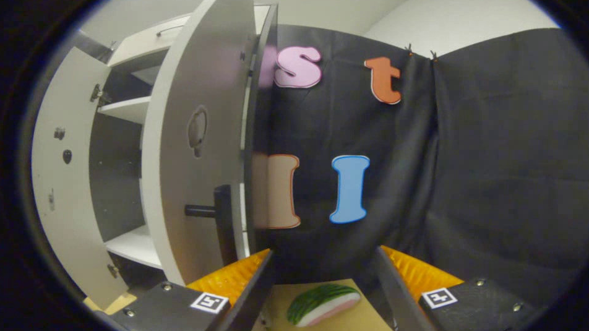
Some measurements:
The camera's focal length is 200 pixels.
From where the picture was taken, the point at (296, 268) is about 75.5 cm away.
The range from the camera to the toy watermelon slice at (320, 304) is 46.8 cm.
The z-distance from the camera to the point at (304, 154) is 73.2 cm.
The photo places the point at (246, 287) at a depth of 9.1 cm.
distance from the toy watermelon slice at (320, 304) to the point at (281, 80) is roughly 89.9 cm
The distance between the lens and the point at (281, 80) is 70.4 cm.
